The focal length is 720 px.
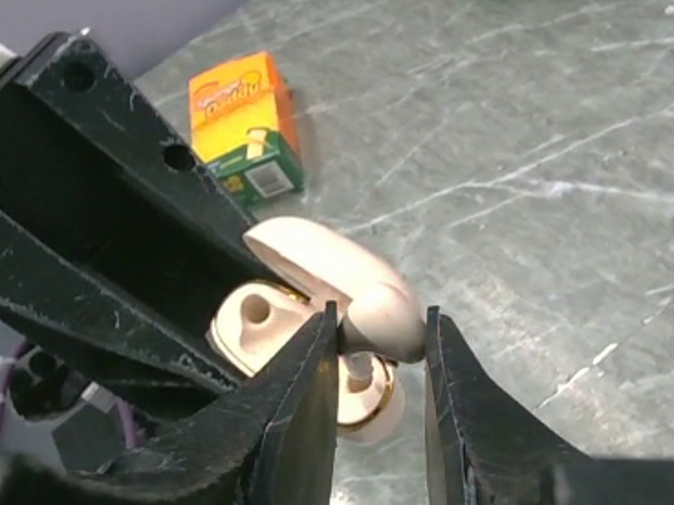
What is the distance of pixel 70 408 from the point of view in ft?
1.773

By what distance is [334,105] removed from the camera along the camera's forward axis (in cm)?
60.9

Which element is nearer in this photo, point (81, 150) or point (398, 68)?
point (81, 150)

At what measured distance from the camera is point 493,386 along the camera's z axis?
10.1cm

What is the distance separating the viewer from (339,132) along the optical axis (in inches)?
23.24

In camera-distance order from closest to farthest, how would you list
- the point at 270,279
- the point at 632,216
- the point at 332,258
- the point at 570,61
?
the point at 332,258 < the point at 270,279 < the point at 632,216 < the point at 570,61

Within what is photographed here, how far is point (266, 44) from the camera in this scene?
0.682 meters

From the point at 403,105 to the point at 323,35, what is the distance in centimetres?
13.0

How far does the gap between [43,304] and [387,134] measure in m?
0.412

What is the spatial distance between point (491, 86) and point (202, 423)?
50.9 cm

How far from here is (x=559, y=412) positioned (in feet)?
1.352

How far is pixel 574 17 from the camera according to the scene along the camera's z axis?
562 millimetres

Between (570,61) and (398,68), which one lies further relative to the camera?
(398,68)

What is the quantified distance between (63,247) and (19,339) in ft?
1.420

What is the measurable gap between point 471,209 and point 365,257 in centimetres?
34.8

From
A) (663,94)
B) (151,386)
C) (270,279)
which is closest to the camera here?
(270,279)

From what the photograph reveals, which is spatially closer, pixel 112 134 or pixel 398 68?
pixel 112 134

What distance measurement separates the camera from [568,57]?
1.782 feet

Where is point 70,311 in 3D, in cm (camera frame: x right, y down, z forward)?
(-6.8, 1.5, 19.2)

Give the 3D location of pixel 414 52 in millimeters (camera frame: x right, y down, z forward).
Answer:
(67, -171, 608)

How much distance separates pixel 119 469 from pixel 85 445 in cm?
48.3

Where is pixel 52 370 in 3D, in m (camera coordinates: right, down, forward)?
(-0.210, 0.088, 0.557)

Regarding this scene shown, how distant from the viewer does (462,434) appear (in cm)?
8.4
